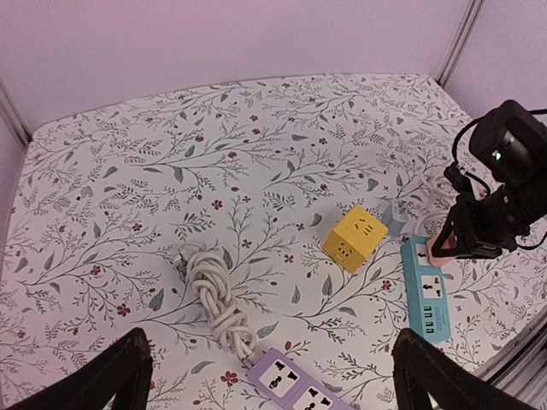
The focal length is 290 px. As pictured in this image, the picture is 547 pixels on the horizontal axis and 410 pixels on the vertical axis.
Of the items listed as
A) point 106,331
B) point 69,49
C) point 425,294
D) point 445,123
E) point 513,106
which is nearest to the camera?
point 513,106

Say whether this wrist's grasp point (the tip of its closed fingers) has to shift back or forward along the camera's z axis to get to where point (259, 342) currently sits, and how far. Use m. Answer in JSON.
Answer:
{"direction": "forward", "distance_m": 0.238}

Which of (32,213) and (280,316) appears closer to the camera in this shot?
(280,316)

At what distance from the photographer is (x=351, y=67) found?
685 mm

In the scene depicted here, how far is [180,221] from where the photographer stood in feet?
1.37

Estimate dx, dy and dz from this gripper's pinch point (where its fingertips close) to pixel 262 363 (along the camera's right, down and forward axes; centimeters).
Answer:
(-0.9, 12.8, 19.6)

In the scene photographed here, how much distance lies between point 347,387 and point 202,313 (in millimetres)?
207

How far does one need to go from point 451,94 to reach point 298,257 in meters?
0.79

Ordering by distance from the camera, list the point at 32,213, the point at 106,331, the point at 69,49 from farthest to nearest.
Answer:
the point at 69,49, the point at 32,213, the point at 106,331

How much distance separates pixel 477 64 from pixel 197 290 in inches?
35.97

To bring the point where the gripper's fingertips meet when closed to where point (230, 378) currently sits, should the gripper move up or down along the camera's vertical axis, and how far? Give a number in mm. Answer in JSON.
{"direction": "down", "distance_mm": 160}

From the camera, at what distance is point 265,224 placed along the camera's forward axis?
426 mm

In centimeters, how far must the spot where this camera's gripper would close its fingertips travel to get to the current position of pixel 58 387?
7.0

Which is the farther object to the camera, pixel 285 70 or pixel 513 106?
pixel 285 70

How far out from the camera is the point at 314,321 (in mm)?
350

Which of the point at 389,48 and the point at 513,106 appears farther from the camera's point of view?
the point at 389,48

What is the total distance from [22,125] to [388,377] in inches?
33.47

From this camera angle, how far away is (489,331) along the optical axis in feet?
1.12

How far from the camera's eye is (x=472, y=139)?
244 mm

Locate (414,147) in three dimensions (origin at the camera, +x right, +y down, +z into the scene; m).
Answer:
(0.303, -0.112, 0.558)

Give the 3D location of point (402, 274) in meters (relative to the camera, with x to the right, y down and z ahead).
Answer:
(0.195, 0.110, 0.394)

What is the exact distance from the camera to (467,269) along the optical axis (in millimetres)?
403

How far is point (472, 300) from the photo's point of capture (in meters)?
0.37

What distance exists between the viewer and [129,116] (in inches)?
21.39

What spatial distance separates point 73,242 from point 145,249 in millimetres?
128

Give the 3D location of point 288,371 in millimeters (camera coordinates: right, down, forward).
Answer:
(19, 189, 286)

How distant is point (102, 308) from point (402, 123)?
2.203 ft
